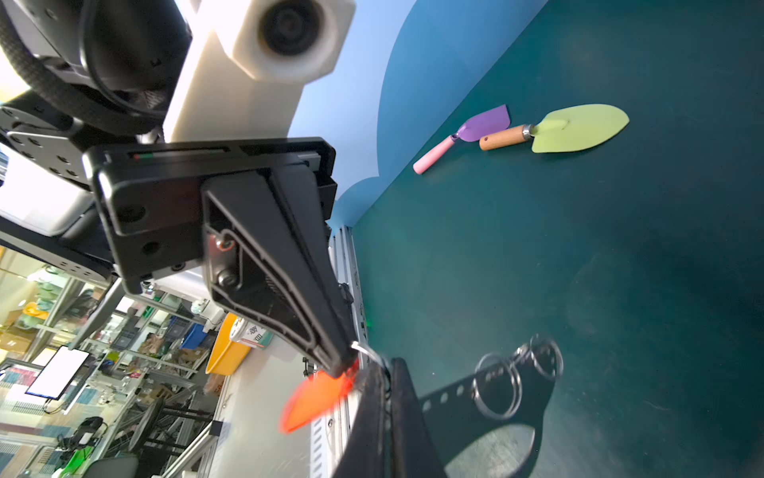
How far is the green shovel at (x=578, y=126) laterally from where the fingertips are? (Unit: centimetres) right: 24.7 centimetres
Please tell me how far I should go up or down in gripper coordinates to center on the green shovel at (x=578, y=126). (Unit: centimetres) up: 3.3 centimetres
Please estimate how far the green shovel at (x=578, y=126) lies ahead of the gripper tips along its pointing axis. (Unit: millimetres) 283 millimetres
